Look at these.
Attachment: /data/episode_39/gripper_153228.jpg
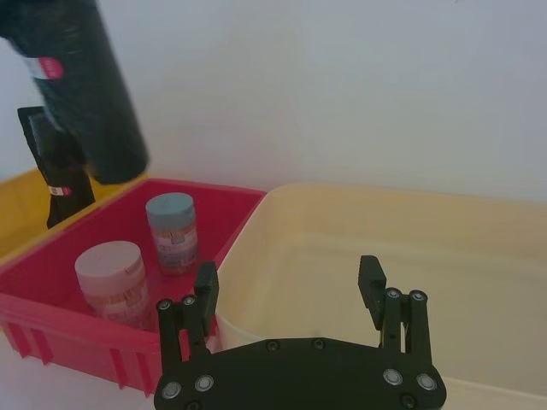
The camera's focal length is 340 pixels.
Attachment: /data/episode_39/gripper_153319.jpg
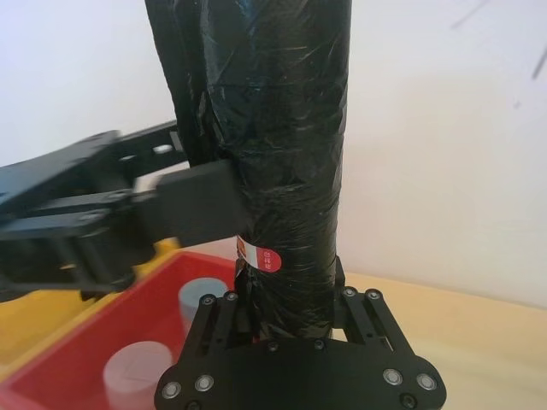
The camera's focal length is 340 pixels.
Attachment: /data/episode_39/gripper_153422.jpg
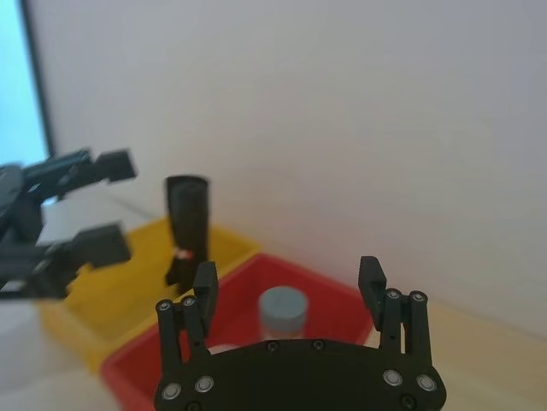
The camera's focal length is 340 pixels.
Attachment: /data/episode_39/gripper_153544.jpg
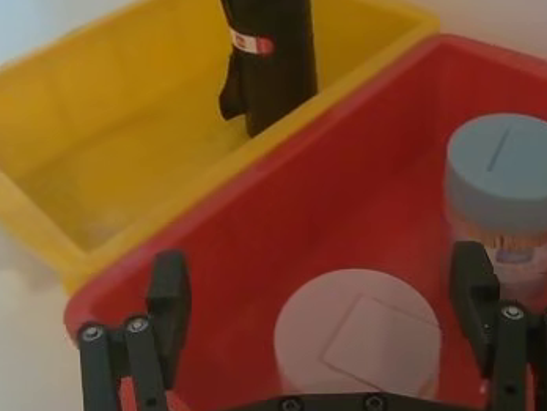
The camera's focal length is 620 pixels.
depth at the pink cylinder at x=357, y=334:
0.182 m
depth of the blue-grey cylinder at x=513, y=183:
0.220 m
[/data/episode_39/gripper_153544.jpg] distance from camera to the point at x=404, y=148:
0.332 m
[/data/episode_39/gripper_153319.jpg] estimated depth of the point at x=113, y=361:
0.255 m
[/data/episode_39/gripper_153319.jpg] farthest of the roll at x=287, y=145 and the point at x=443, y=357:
the point at x=443, y=357
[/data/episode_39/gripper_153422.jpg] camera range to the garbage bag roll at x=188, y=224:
0.408 m
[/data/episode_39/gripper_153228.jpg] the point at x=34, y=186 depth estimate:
0.466 m
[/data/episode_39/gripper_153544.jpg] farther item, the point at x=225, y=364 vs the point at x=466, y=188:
the point at x=225, y=364
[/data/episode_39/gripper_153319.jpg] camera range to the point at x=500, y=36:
0.277 m
